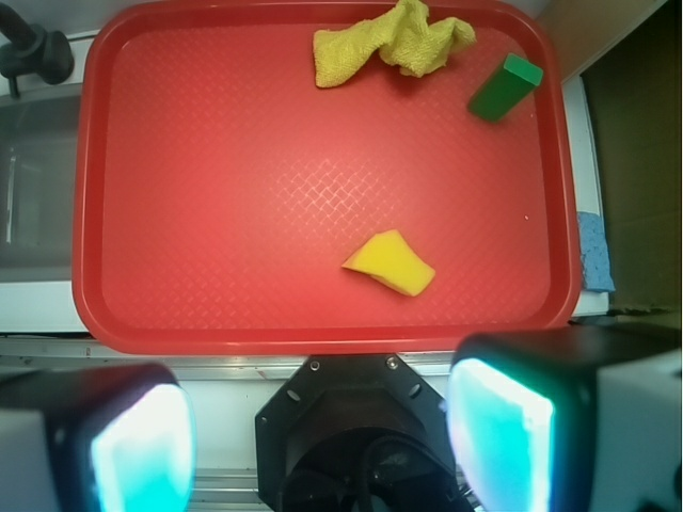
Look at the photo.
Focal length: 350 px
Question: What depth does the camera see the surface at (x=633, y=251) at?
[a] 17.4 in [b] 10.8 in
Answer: [b] 10.8 in

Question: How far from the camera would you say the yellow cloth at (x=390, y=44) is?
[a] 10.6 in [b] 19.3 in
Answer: [a] 10.6 in

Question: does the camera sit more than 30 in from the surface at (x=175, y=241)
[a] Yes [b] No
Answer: [b] No

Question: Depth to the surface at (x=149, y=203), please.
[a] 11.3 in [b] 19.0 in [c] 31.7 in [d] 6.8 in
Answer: [a] 11.3 in

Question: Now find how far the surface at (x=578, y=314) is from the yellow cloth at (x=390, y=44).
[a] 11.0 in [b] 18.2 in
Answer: [a] 11.0 in

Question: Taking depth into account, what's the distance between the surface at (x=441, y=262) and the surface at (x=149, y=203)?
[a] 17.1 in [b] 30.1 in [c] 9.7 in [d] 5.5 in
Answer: [c] 9.7 in

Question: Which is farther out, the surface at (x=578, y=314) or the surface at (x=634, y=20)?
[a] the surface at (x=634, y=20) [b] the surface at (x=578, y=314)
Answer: [b] the surface at (x=578, y=314)

